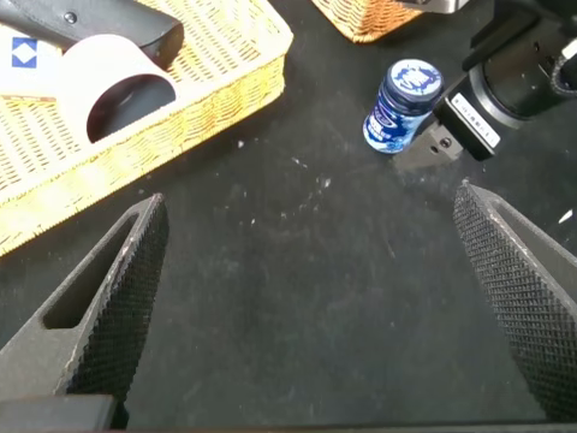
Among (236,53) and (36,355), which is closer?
(36,355)

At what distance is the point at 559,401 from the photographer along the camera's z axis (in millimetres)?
79

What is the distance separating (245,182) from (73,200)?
147 millimetres

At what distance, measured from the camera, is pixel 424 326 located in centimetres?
32.7

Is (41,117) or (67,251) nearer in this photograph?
(67,251)

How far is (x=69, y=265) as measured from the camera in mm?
320

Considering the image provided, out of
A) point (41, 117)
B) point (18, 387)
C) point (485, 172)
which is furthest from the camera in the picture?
point (485, 172)

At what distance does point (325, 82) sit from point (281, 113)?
63mm

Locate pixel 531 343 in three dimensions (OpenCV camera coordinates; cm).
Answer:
(5.4, 2.8, 8.7)

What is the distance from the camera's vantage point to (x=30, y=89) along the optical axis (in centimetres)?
34.2

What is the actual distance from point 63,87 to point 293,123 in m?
0.204

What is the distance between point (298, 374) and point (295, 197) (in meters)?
0.152

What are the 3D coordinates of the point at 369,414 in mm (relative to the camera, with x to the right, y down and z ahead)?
(62, 152, 298)

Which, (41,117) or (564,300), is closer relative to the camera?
(564,300)

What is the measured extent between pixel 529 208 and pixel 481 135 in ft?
0.572

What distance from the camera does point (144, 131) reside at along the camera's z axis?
1.003 feet

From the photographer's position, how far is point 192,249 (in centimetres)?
33.3

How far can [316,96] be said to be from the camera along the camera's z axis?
1.326 ft

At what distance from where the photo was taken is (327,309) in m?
0.325

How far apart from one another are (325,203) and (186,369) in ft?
0.600

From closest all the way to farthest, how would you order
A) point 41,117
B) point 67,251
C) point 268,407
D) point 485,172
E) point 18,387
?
point 18,387 → point 268,407 → point 67,251 → point 41,117 → point 485,172

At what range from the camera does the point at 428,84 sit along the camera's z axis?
1.027 feet

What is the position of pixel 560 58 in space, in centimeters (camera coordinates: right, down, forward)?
(14.3, -8.3, 20.5)
